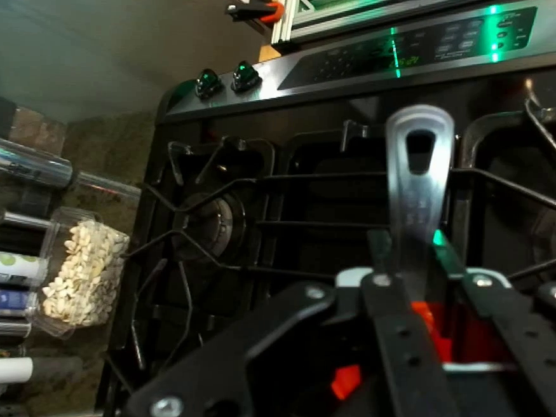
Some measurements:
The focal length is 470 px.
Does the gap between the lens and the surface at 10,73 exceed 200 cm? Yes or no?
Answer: no
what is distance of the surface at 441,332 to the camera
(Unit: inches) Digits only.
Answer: 5.6
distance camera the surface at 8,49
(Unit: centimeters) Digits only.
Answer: 86.3
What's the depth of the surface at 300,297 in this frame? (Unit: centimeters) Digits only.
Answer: 11.7
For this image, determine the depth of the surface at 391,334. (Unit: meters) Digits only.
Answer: 0.095
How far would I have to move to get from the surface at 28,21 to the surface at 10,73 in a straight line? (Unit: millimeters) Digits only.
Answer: 99
